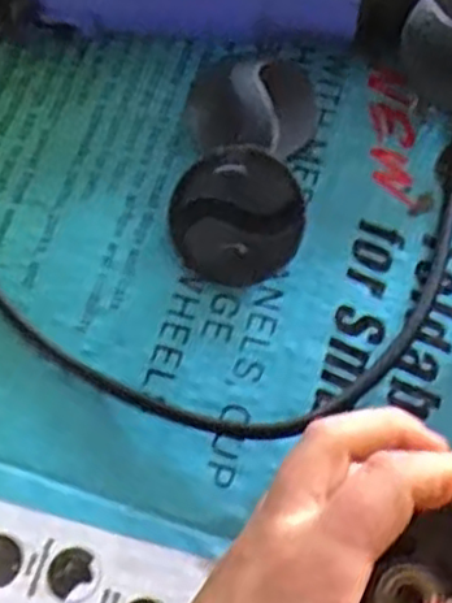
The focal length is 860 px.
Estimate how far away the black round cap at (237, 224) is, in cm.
35.3
